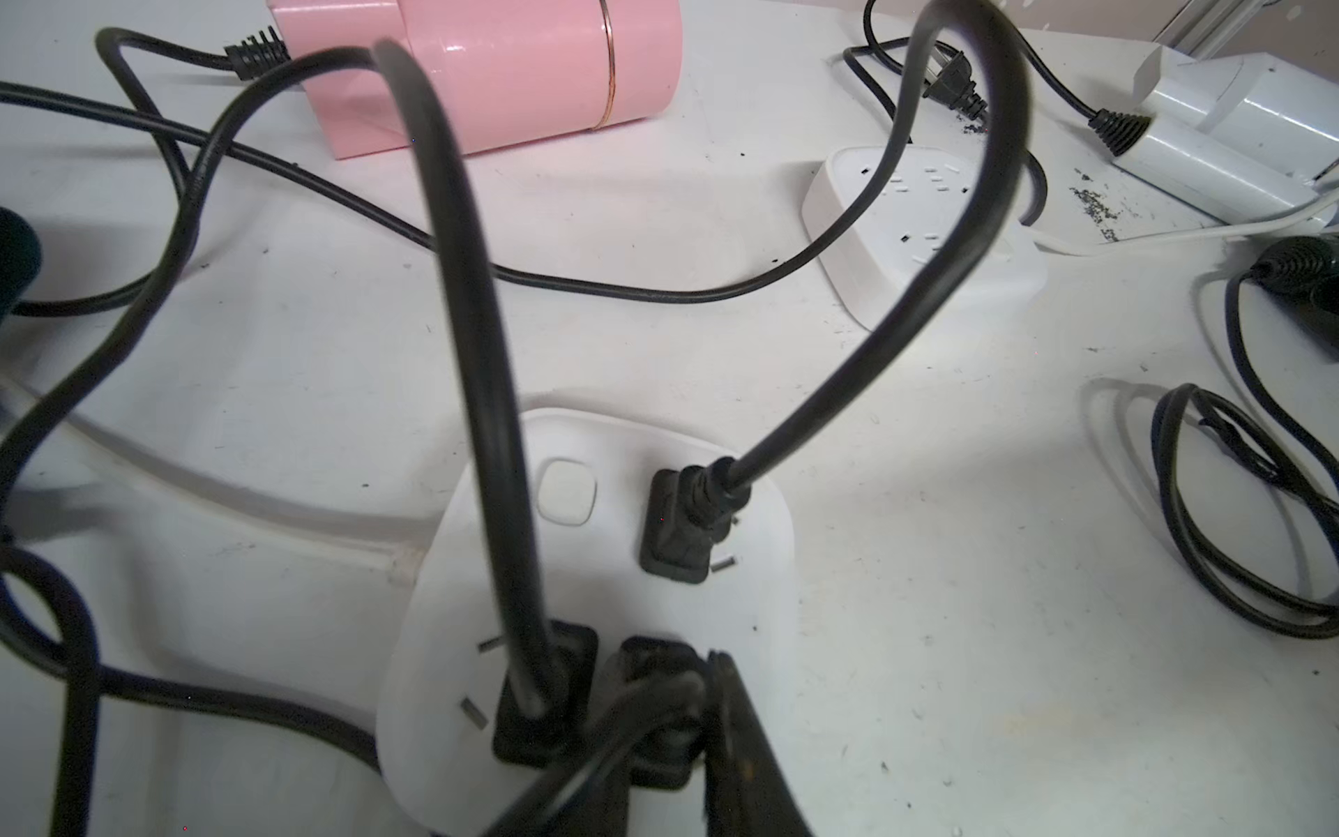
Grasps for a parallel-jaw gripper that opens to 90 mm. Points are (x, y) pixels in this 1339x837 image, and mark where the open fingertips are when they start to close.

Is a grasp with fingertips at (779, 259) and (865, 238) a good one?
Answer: Yes

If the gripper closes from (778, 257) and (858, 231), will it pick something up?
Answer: Yes

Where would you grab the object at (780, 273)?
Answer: [[764, 237], [885, 282]]

